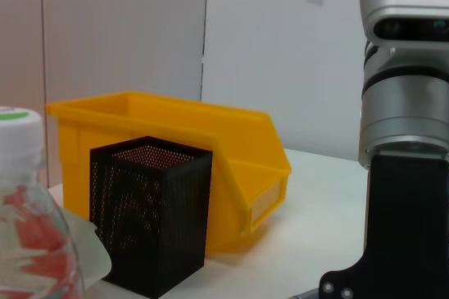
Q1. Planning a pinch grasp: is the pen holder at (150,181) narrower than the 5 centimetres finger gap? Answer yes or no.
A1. no

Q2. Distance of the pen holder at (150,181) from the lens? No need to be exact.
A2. roughly 37 centimetres

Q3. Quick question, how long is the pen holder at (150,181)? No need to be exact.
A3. roughly 14 centimetres

